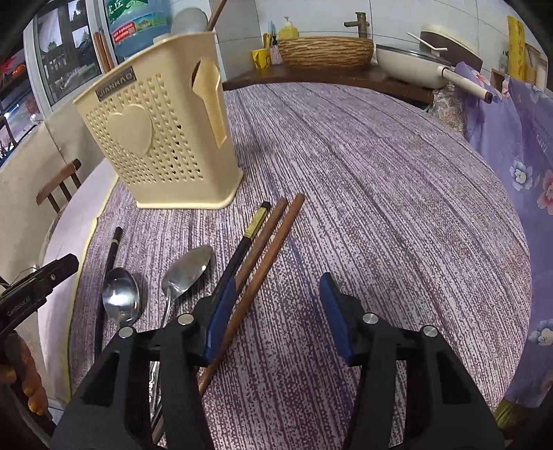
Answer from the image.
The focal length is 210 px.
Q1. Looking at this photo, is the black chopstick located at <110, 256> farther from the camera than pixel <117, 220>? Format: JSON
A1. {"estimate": false}

